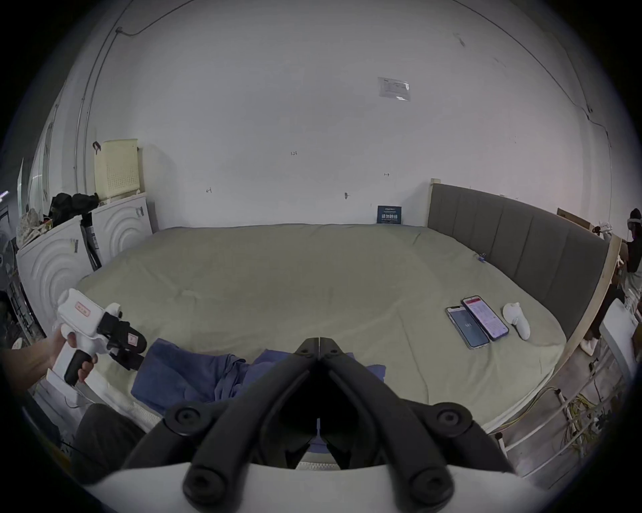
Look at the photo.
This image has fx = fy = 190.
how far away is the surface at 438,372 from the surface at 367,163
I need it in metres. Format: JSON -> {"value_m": 1.175}
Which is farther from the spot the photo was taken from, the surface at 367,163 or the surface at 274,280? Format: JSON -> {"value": "surface at 367,163"}
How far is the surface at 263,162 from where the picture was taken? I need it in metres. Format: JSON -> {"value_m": 1.100}
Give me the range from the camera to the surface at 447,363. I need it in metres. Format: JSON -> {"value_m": 0.282}
